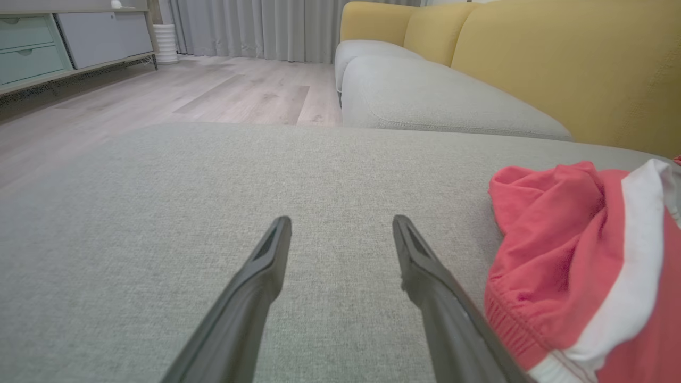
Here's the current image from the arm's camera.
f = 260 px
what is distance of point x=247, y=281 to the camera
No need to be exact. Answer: Looks like 7 cm.
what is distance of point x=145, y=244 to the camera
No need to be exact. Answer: Looks like 19 cm.
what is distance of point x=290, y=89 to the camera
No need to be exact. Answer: Looks like 215 cm.
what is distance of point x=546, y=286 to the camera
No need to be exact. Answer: Looks like 13 cm.
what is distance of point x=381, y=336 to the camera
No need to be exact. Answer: Looks like 15 cm.
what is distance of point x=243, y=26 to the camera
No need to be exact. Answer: Looks like 316 cm.
